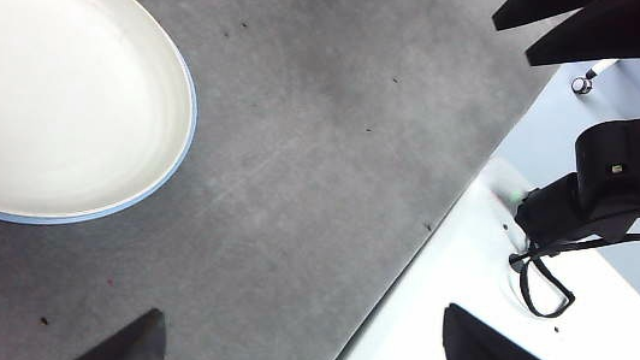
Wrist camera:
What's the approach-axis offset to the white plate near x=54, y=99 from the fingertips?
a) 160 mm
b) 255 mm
b) 255 mm
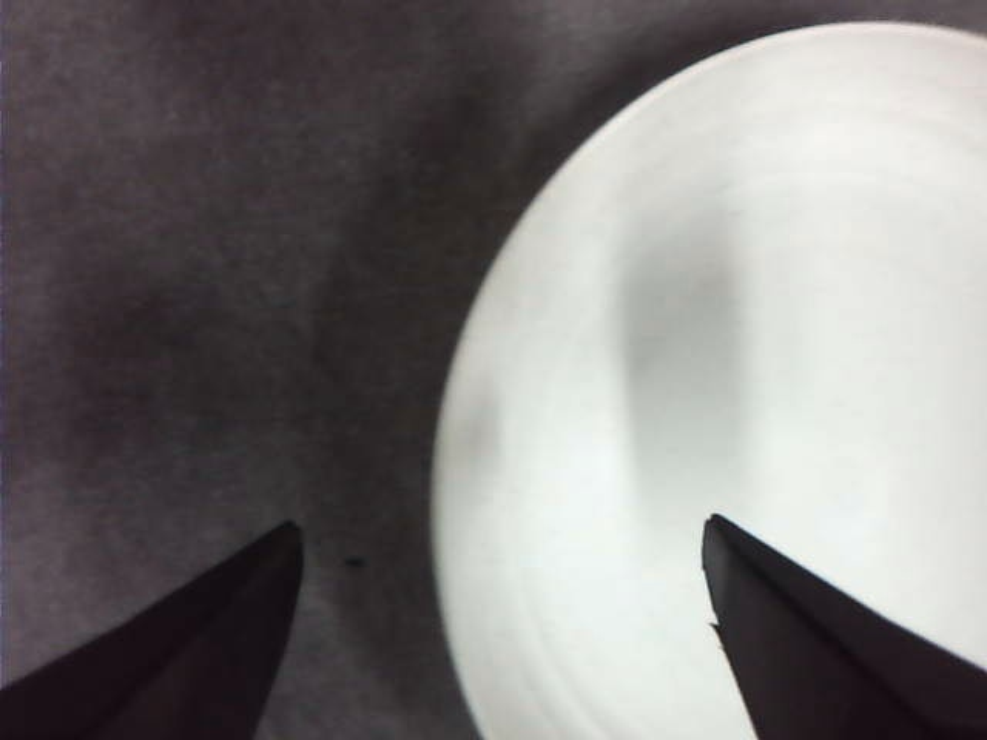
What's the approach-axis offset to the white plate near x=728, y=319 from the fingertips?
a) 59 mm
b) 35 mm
a) 59 mm
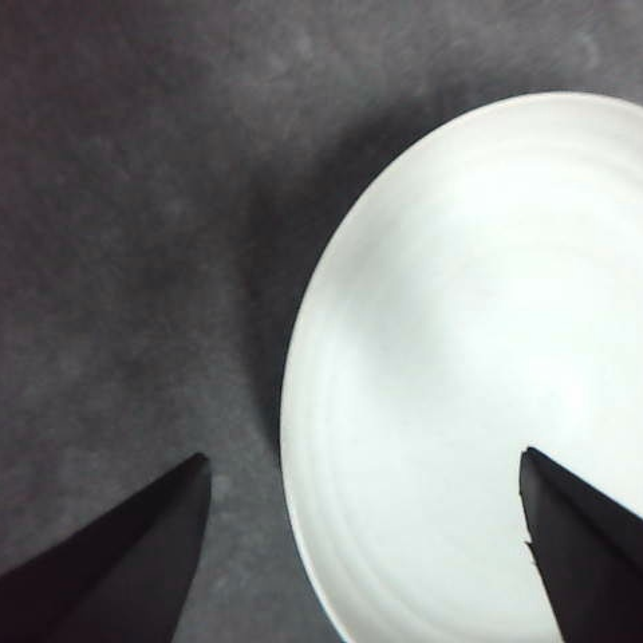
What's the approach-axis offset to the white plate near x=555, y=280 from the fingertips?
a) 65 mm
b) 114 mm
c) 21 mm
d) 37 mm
b) 114 mm
